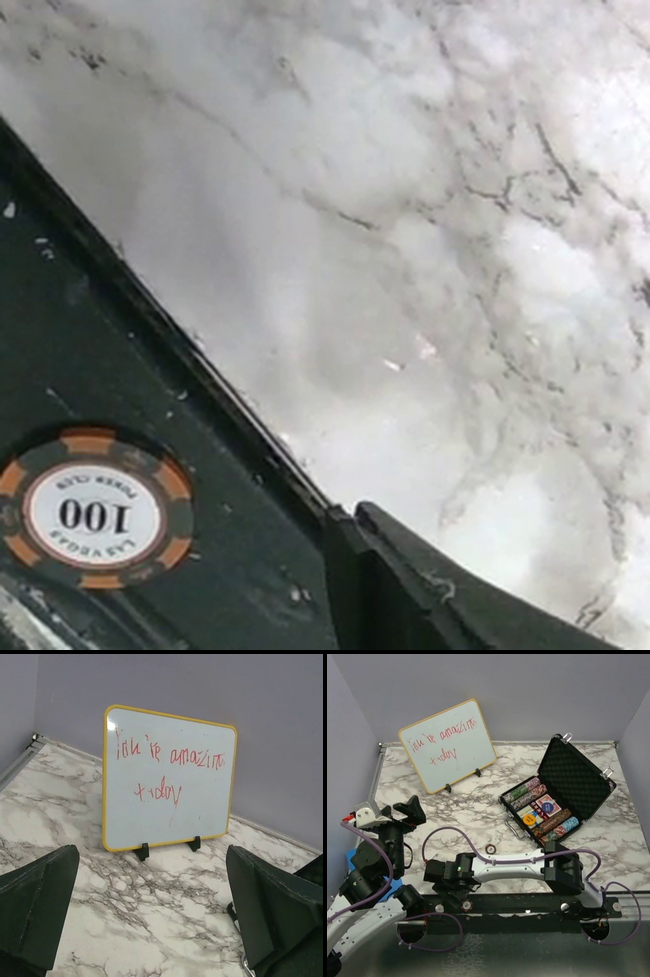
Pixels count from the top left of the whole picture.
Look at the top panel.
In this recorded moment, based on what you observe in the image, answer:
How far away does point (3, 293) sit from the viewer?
0.15 metres

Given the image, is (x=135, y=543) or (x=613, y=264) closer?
(x=613, y=264)

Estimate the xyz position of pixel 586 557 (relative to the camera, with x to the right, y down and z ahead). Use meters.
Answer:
(0.051, 0.046, 0.192)

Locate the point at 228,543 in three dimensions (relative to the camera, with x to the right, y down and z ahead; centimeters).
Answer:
(-2.0, 4.4, 18.6)

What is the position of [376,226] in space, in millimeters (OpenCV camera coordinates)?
(8, -15, 153)

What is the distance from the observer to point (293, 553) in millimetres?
189

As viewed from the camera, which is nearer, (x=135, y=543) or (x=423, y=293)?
(x=423, y=293)

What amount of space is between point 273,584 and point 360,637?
0.06 meters

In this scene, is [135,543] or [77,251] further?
[135,543]

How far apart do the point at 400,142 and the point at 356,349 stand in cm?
3.7

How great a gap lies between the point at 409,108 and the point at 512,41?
1.6 cm

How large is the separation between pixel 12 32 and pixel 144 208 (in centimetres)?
3.3

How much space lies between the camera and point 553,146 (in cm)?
14.8

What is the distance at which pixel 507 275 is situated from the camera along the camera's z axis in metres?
0.16

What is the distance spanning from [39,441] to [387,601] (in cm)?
8.3

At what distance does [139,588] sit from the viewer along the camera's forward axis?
192mm

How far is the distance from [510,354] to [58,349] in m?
0.08

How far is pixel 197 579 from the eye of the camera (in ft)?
0.62

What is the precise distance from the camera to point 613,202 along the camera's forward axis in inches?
6.02

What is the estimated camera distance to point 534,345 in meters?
0.17

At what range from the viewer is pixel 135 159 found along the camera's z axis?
0.473ft
